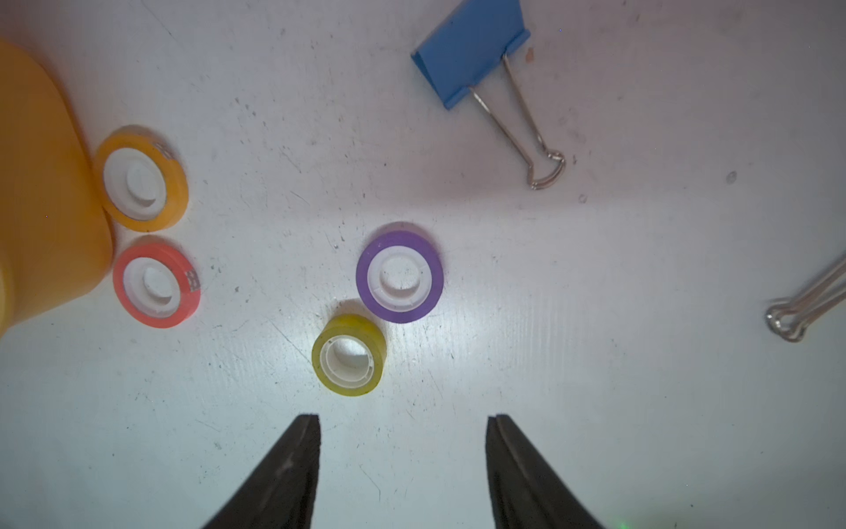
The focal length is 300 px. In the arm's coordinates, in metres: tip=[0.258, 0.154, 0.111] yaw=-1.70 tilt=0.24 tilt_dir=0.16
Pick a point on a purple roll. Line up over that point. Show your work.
Purple roll: pixel (401, 305)
Going straight down, the gripper lands at: (425, 310)
Error right in the picture ≈ -0.015 m
Error up in the picture ≈ 0.001 m
Picture right, in the arm's axes = (cos(yaw), sin(yaw)) = (cos(-1.70), sin(-1.70)) = (-0.129, -0.992)
Picture up, in the arm's axes = (-sin(yaw), cos(yaw)) = (0.992, -0.129)
Move = error right · picture right + error up · picture up = -0.015 · (-0.129, -0.992) + 0.001 · (0.992, -0.129) = (0.003, 0.015) m
New position = tip + move = (0.258, 0.154) + (0.003, 0.015) = (0.261, 0.169) m
Distance to move = √(0.003² + 0.015²) = 0.015 m
Lined up before moving (within 0.02 m)? 0.015 < 0.02, so yes
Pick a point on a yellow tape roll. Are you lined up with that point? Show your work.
Yellow tape roll: pixel (350, 349)
Going straight down, the gripper lands at: (425, 310)
Error right in the picture ≈ -0.051 m
Error up in the picture ≈ -0.032 m
Picture right, in the arm's axes = (cos(yaw), sin(yaw)) = (cos(-1.70), sin(-1.70)) = (-0.129, -0.992)
Picture up, in the arm's axes = (-sin(yaw), cos(yaw)) = (0.992, -0.129)
Move = error right · picture right + error up · picture up = -0.051 · (-0.129, -0.992) + (-0.032) · (0.992, -0.129) = (-0.025, 0.055) m
New position = tip + move = (0.258, 0.154) + (-0.025, 0.055) = (0.233, 0.209) m
Distance to move = √((-0.025)² + 0.055²) = 0.060 m
Lined up (within 0.02 m)? 0.060 ≥ 0.02, so no
